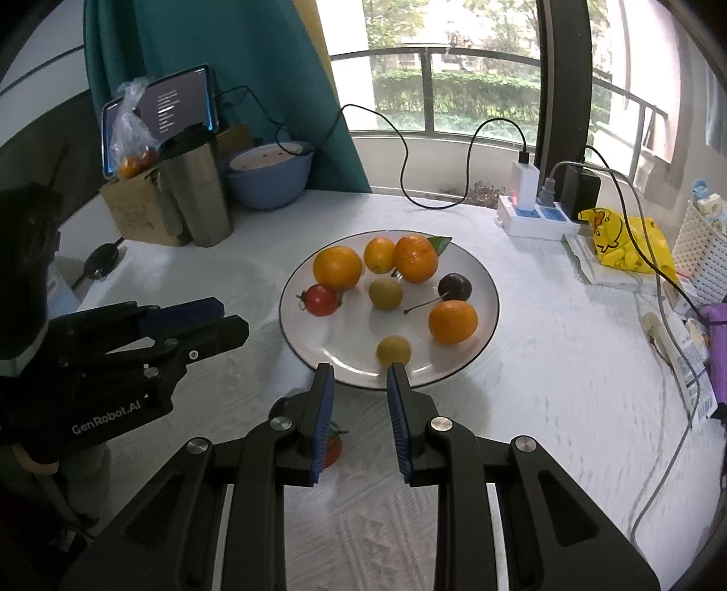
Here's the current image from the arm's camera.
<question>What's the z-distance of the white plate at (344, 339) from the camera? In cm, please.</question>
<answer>22.1</answer>
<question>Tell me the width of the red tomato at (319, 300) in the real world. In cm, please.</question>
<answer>2.6</answer>
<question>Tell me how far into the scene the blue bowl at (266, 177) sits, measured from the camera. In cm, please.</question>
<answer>35.4</answer>
